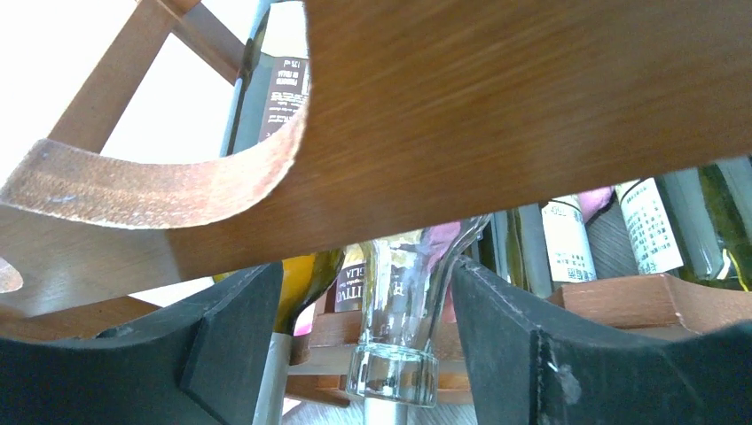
- If the scalloped rail at [492, 108] stays put and the bottle at [687, 205] is nudged so they separate, which way is the bottle at [687, 205] nudged, left or right, as the camera sees it?
Options: left | right
- right
- Does hugging the right side of the frame give more or less clearance from the wine rack at [596, 90] than hugging the left side?
Options: less | more
- less
- If you average the pixel positions of the bottle at [687, 205] and the scalloped rail at [492, 108], is the result to the left or right of the bottle at [687, 205]?
Options: left | right
- left
